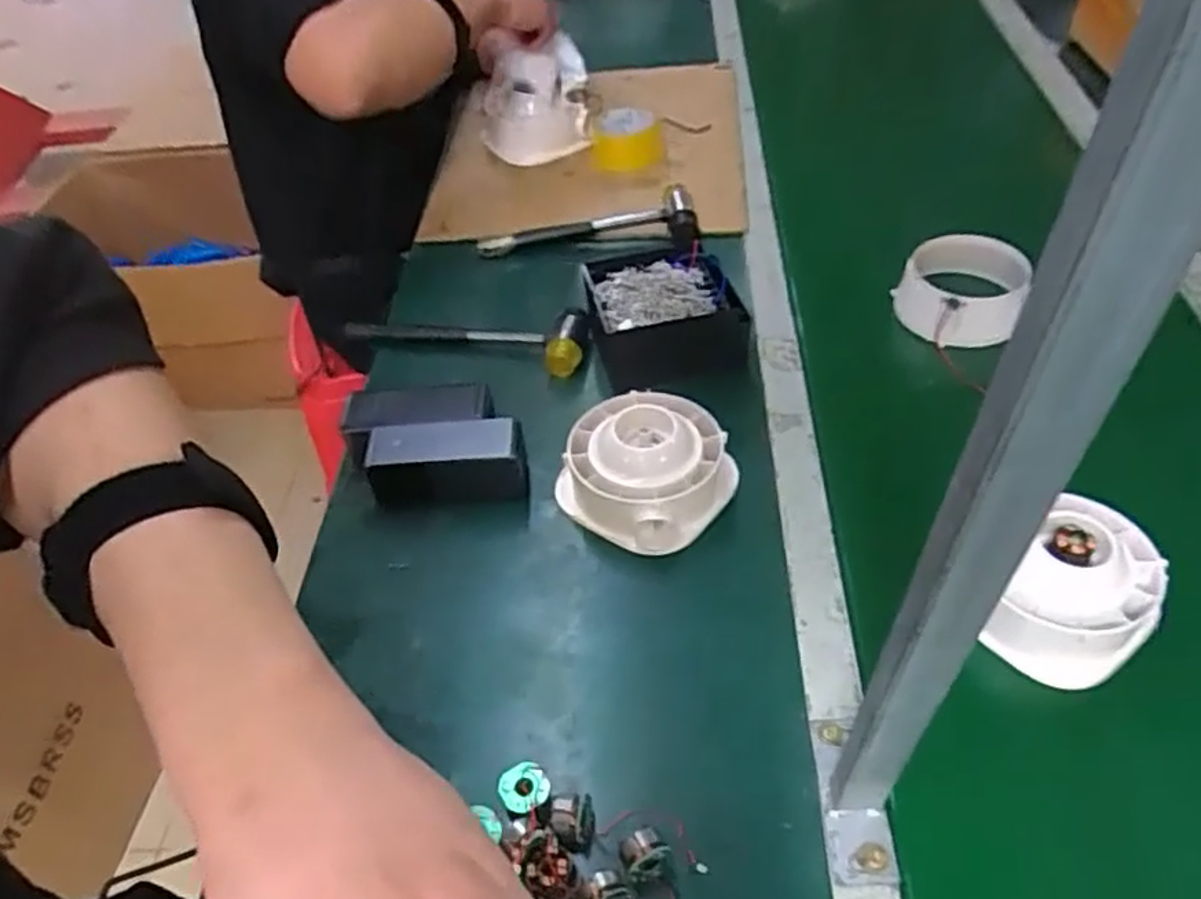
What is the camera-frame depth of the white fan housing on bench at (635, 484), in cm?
69.6
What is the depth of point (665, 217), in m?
0.929
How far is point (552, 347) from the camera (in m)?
0.837
